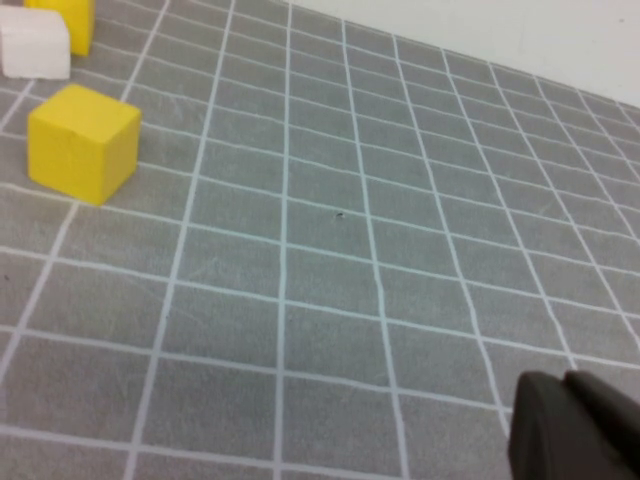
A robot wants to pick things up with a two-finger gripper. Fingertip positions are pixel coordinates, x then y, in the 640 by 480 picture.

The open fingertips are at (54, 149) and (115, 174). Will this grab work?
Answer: No

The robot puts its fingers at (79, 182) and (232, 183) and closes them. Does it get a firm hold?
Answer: No

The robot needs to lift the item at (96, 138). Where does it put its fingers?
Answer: [[26, 139], [143, 183]]

